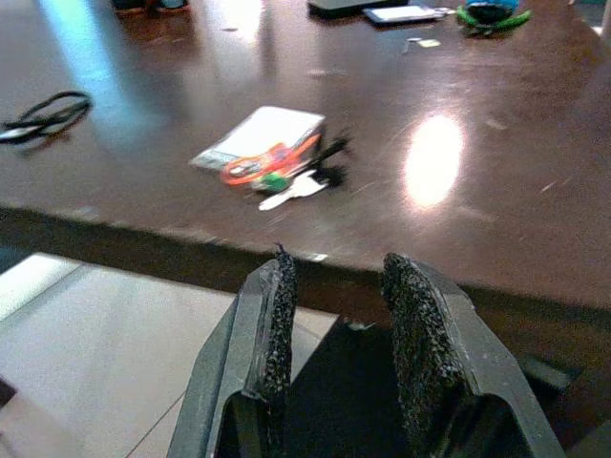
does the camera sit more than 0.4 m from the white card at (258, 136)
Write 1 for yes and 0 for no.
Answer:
0
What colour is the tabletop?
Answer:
The tabletop is dark brown.
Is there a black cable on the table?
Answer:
Yes, on the left.
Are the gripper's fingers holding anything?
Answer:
No, there is nothing between the gripper's fingers.
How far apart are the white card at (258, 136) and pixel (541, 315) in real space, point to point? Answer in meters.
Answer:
0.217
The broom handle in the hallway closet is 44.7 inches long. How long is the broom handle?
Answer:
The broom handle is 44.7 inches long.
